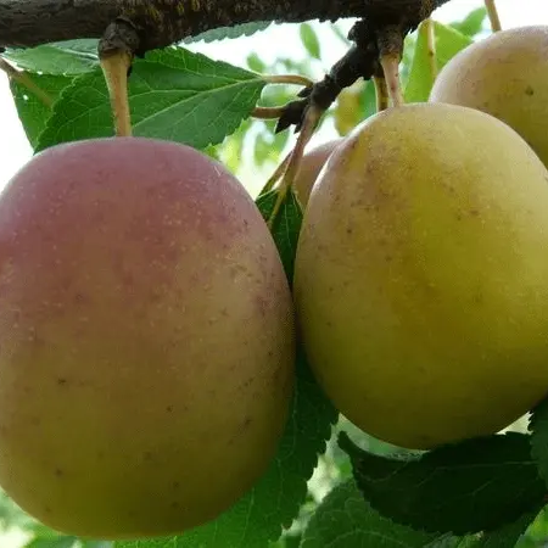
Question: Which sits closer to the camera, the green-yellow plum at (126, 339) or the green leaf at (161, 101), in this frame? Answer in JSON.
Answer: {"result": "green-yellow plum"}

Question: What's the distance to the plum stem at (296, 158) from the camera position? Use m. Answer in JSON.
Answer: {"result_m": 0.223}

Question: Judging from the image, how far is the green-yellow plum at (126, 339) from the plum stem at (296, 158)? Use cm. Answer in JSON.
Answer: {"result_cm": 5.8}

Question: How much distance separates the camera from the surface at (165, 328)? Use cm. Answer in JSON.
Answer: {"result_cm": 17.6}

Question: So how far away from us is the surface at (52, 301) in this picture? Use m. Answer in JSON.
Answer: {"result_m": 0.176}

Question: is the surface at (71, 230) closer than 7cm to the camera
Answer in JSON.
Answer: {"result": false}

